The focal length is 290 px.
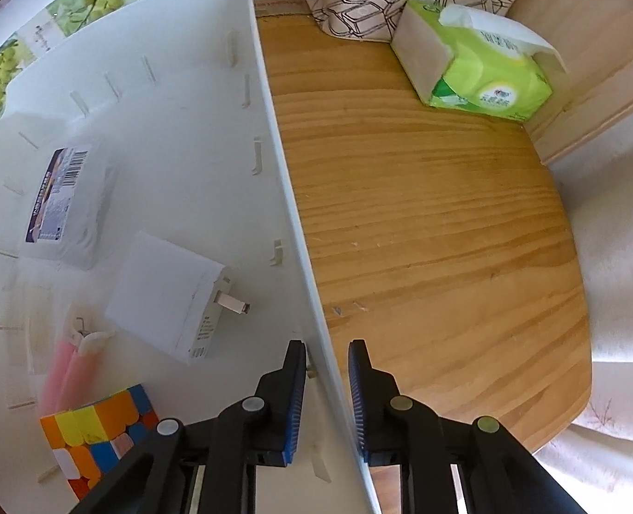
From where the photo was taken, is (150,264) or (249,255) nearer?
(150,264)

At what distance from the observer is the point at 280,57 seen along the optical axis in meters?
0.229

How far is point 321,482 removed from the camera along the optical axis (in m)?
0.141

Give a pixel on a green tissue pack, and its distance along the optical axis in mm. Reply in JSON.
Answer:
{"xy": [481, 64], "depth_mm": 162}

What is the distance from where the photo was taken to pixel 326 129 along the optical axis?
214 millimetres

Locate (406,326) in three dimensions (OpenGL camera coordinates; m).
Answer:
(0.063, -0.048, -0.188)

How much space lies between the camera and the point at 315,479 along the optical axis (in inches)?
5.58

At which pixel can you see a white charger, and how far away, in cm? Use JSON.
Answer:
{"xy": [166, 296], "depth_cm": 14.9}

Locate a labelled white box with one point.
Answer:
[61,198]

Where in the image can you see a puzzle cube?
(96, 433)

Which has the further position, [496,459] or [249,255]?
[249,255]

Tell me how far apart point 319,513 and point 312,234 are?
20.0 centimetres

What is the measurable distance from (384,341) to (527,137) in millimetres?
299

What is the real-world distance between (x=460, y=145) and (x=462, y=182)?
0.043m

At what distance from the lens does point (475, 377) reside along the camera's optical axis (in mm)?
186

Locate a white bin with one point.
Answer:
[272, 133]

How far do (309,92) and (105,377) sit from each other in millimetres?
281

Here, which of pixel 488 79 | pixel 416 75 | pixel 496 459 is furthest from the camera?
pixel 416 75

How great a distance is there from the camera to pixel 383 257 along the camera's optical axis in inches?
7.74

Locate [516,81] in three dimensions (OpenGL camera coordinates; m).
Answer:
(0.181, 0.167, -0.177)

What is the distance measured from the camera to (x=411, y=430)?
63 mm

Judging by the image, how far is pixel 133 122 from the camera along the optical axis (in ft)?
0.635
